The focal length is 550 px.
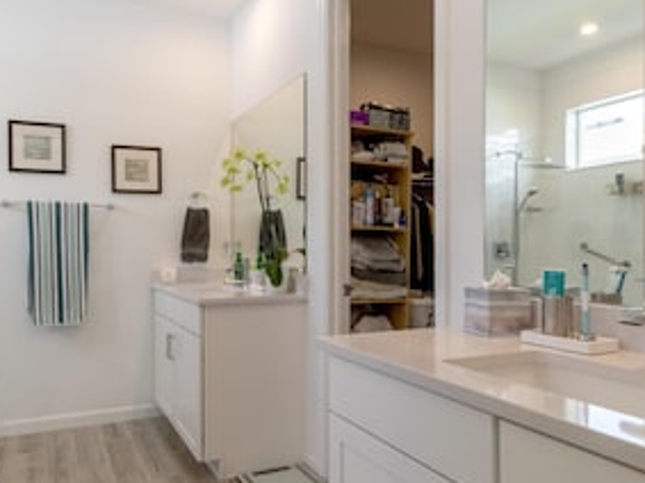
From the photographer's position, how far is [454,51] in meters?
1.79

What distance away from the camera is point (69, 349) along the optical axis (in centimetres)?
311

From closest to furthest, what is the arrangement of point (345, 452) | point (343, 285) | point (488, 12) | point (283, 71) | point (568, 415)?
point (568, 415), point (345, 452), point (488, 12), point (343, 285), point (283, 71)

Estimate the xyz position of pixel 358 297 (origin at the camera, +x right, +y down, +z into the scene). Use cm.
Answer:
(15, 29, 270)

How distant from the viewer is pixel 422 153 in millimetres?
3625

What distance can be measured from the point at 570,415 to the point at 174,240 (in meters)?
2.97

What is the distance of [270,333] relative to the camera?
8.46ft

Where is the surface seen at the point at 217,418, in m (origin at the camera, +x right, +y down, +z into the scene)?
(-0.50, 0.82, 2.43)

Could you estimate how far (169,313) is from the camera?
2.96 m

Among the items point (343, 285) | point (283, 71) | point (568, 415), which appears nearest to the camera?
point (568, 415)

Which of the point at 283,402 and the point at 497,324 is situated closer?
the point at 497,324

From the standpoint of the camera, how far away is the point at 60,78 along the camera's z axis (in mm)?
3172

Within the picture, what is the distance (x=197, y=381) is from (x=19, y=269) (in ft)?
4.60

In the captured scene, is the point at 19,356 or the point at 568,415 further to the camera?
the point at 19,356

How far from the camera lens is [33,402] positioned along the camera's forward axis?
2983 millimetres

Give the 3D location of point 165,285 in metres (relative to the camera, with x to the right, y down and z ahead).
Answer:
(-0.96, 0.28, 3.20)

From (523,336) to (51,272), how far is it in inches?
103

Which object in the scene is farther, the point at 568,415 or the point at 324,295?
the point at 324,295

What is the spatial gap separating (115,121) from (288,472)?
227 centimetres

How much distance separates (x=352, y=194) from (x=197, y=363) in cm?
115

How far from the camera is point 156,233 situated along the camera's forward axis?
3.39m

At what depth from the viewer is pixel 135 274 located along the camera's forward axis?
131 inches

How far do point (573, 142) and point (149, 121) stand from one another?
2.61 m
